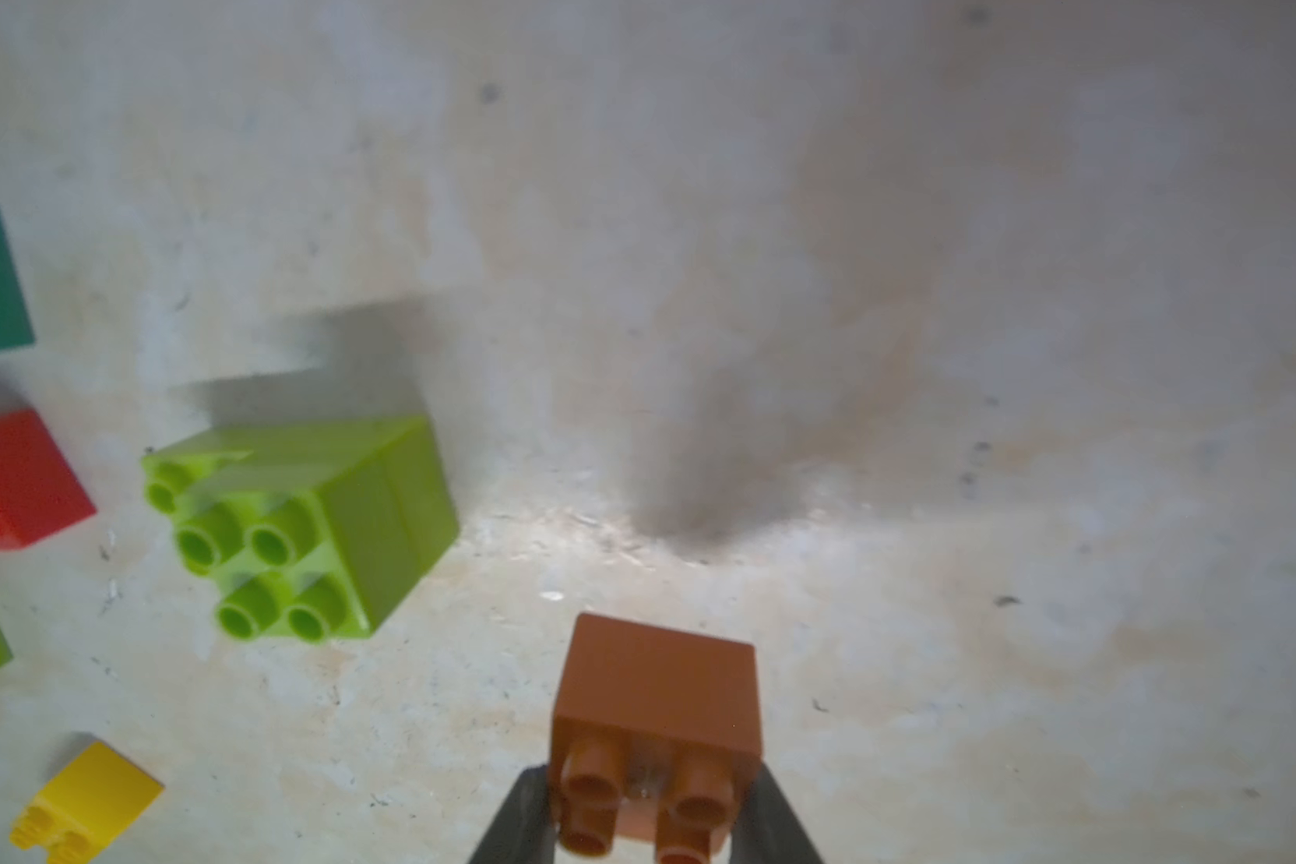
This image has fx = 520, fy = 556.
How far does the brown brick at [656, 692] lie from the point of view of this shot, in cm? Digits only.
8
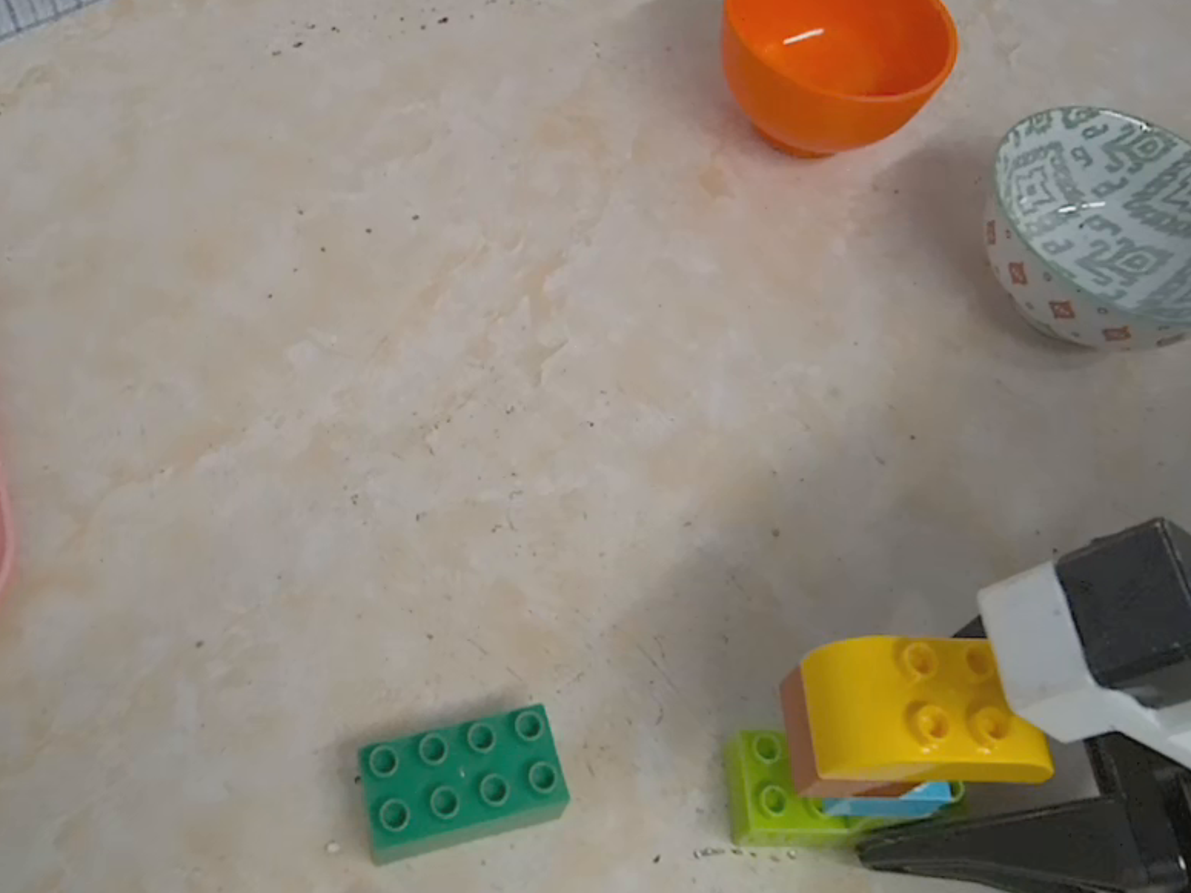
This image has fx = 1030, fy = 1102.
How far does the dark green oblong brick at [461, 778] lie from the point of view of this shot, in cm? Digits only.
32
